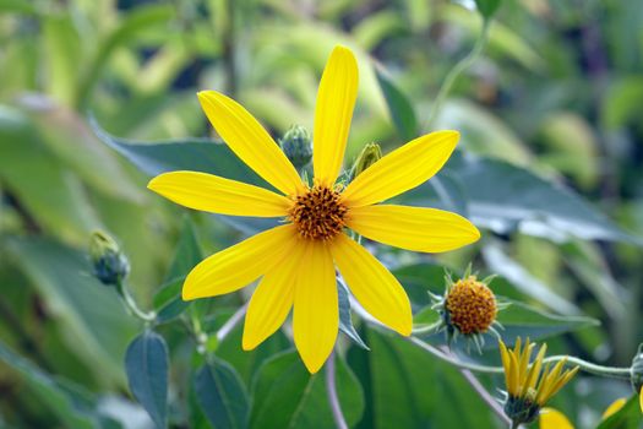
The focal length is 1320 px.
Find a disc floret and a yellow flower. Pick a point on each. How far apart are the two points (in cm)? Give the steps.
Disc floret: at (468, 309), depth: about 33.5 cm
Yellow flower: at (315, 221), depth: about 33.2 cm
Offset across the image: about 4.5 cm
Depth offset = 33.5 - 33.2 = 0.3 cm
Straight-line distance = sqrt(offset across the image^2 + depth offset^2) = sqrt(4.5^2 + 0.3^2) = 4.5 cm
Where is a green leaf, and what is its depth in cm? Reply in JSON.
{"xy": [521, 202], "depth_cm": 43.7}
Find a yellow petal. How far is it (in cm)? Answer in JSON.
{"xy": [218, 195], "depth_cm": 32.0}
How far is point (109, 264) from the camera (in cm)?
36.0
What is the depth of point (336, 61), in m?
0.312
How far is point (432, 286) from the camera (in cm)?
38.7
